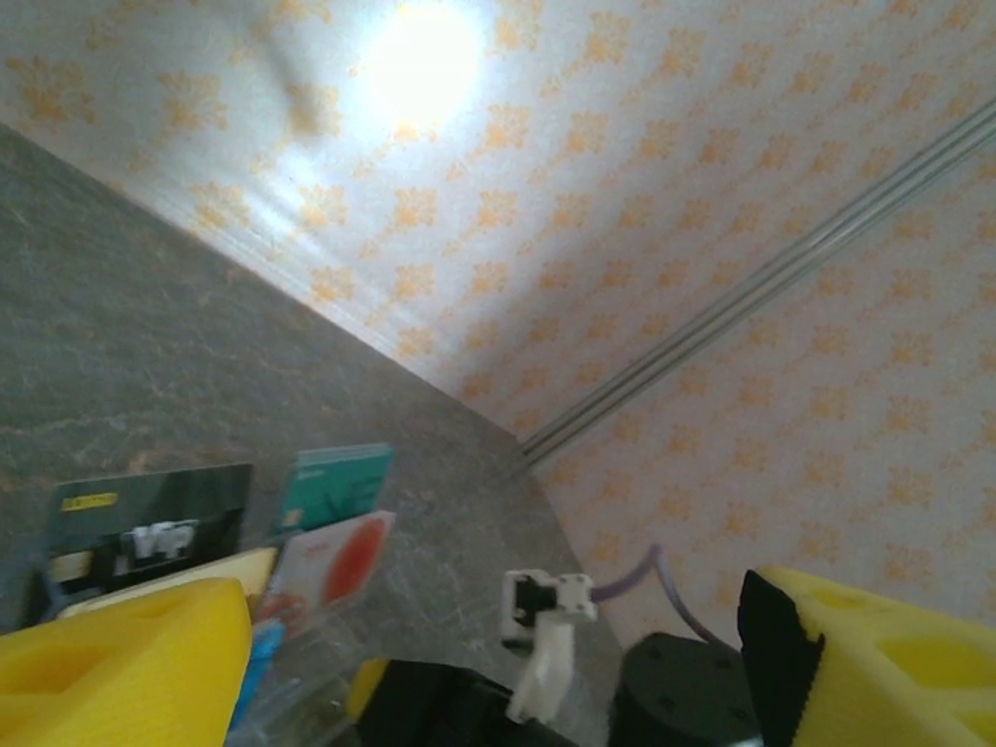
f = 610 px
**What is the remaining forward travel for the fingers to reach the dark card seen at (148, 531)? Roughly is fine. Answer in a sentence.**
The forward offset of the dark card seen at (148, 531) from the gripper's fingertips along the gripper's axis is 102 mm.

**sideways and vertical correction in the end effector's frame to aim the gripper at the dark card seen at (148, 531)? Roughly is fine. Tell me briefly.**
The gripper should go 126 mm left and 74 mm down.

